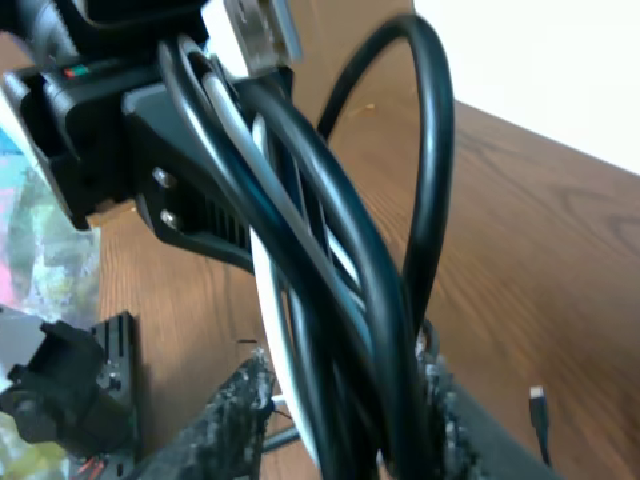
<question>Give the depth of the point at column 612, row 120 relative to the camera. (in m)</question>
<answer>Relative to the camera, the point at column 612, row 120 sits at a depth of 0.606 m.</answer>
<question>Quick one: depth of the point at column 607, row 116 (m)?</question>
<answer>In this image, the depth of the point at column 607, row 116 is roughly 0.611 m.</answer>
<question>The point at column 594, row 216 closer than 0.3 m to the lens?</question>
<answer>no</answer>
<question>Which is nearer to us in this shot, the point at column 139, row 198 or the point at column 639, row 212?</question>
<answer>Comparing the point at column 139, row 198 and the point at column 639, row 212, the smaller distance from the camera belongs to the point at column 139, row 198.</answer>
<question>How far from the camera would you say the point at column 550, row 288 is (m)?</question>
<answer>From the lens, the point at column 550, row 288 is about 0.497 m away.</answer>
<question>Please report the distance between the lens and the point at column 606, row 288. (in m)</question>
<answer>Along the camera's viewing axis, the point at column 606, row 288 is 0.476 m out.</answer>
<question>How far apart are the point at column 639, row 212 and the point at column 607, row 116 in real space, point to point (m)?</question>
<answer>In the real scene, the point at column 639, row 212 and the point at column 607, row 116 are separated by 0.156 m, point to point.</answer>
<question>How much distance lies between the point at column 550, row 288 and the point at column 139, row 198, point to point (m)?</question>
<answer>The estimated distance from the point at column 139, row 198 to the point at column 550, row 288 is 0.480 m.</answer>
